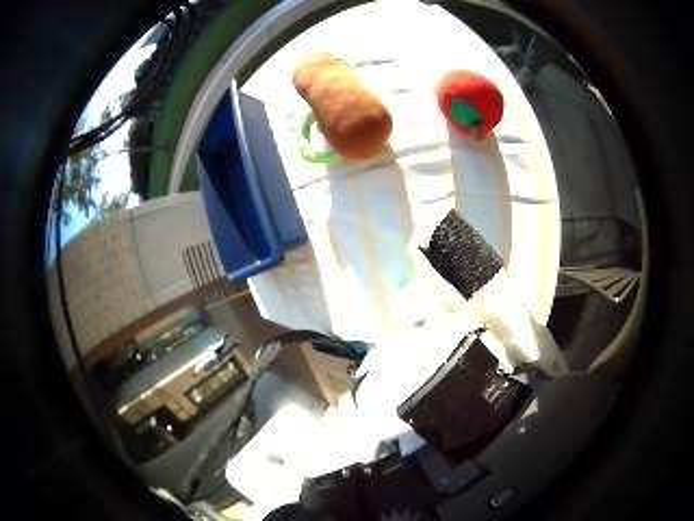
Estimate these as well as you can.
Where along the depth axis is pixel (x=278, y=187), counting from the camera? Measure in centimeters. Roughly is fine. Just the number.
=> 26
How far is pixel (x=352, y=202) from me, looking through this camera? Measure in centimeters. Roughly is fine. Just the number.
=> 24
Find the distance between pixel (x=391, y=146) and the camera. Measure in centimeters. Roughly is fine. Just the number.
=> 19
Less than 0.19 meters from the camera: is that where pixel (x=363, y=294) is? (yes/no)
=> No.
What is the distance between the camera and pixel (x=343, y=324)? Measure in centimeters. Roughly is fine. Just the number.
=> 33
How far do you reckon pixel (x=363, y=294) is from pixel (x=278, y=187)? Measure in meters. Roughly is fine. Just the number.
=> 0.24
